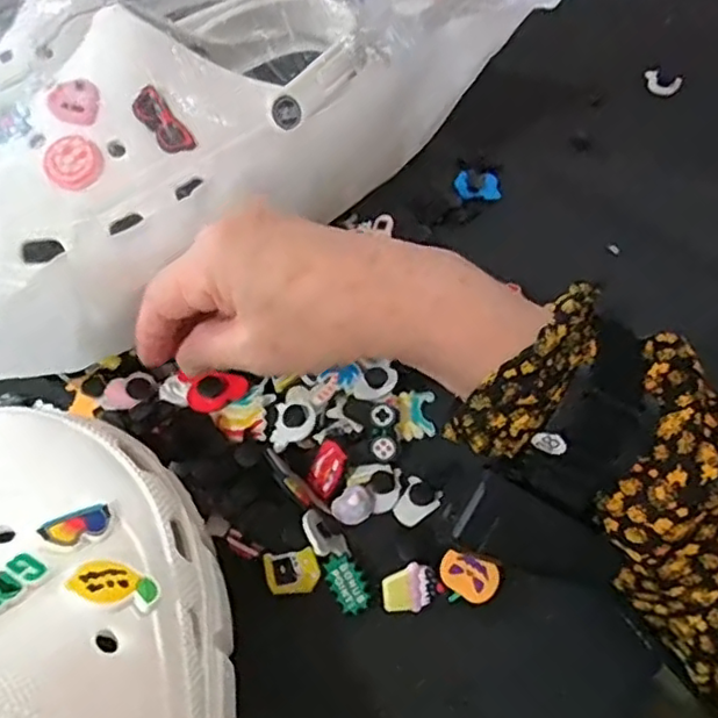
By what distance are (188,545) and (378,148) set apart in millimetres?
244

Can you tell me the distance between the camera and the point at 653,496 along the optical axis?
0.25m

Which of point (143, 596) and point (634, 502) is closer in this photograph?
point (143, 596)

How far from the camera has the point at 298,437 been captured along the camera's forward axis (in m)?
0.33

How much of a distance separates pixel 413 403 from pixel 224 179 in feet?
0.47

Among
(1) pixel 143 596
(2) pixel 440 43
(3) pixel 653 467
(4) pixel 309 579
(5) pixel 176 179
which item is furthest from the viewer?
(2) pixel 440 43

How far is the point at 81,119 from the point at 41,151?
2.4 centimetres

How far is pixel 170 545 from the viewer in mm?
246

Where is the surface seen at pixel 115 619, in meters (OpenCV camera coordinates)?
(-0.075, 0.080, 0.211)

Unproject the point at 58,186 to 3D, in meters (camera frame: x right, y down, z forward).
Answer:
(-0.137, -0.078, 0.317)

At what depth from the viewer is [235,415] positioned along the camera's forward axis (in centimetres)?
34.0

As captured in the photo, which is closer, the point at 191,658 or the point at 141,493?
the point at 191,658

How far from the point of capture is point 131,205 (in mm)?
324

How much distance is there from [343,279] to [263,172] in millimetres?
121

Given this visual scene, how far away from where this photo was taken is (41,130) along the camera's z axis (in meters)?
0.33

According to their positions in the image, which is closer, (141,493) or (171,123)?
(141,493)

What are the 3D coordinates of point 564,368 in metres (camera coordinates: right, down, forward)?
(0.075, 0.004, 0.255)

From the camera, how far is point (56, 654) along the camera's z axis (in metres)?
0.19

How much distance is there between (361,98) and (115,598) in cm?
27.1

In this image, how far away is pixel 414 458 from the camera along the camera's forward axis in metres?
0.34

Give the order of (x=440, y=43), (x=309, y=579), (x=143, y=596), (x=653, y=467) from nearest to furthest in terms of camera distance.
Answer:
(x=143, y=596) → (x=653, y=467) → (x=309, y=579) → (x=440, y=43)

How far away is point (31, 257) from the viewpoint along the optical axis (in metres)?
0.31
